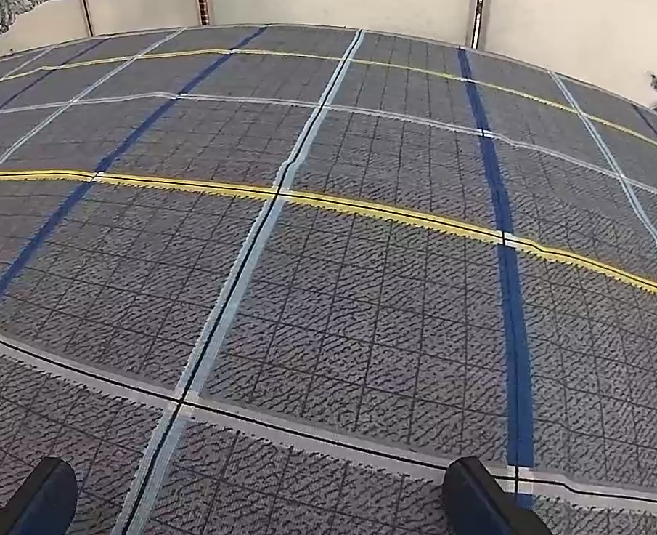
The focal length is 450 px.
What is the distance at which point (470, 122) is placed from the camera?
0.279 metres

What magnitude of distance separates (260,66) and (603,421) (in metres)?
0.338

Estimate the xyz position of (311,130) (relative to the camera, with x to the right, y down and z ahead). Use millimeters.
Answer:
(-8, -81, 255)

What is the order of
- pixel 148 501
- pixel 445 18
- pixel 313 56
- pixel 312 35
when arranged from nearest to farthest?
1. pixel 148 501
2. pixel 313 56
3. pixel 312 35
4. pixel 445 18

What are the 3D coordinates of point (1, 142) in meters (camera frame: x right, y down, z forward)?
(-0.242, -0.107, 0.266)

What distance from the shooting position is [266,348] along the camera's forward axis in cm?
14.3

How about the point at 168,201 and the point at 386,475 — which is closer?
the point at 386,475

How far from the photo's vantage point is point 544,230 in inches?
7.86

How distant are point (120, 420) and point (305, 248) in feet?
0.314

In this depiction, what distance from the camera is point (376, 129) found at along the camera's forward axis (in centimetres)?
25.9

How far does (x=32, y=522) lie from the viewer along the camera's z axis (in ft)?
0.214

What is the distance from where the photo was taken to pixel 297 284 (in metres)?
0.164

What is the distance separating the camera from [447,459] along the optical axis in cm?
11.8

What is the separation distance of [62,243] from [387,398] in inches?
6.13

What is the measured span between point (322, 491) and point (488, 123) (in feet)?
0.847

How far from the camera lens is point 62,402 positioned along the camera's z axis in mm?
122

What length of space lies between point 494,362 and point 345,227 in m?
0.083

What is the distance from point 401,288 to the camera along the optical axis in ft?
0.543

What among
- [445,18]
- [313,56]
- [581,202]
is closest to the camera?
[581,202]

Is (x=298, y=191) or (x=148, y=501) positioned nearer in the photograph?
(x=148, y=501)

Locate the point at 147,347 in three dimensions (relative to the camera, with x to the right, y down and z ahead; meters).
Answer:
(-0.061, 0.026, 0.141)

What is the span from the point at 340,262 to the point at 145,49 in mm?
376
